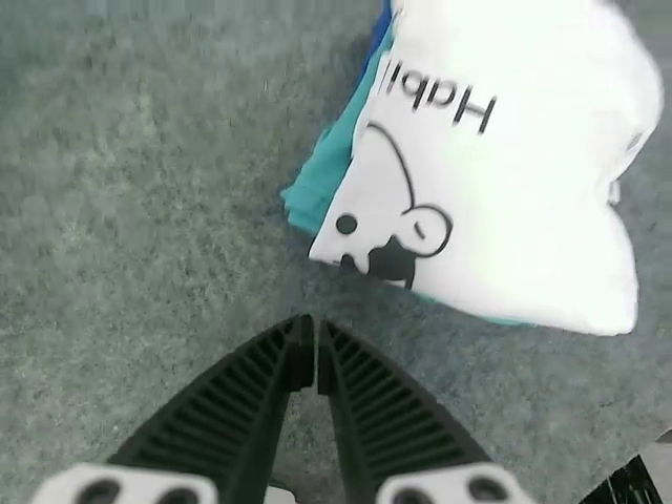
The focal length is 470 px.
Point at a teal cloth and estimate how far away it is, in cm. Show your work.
Position in the image: (309, 196)
Endpoints: (293, 225), (391, 29)
Span in the image = sqrt((391 - 293)^2 + (225 - 29)^2) = 219 px
Physical span ≈ 11.4 cm
Depth = focal length * physical span / span in the image = 470 * 11.4 / 219 = 24.5 cm
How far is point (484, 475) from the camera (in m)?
0.08
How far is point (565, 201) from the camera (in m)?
0.22
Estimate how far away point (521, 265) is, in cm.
21.3
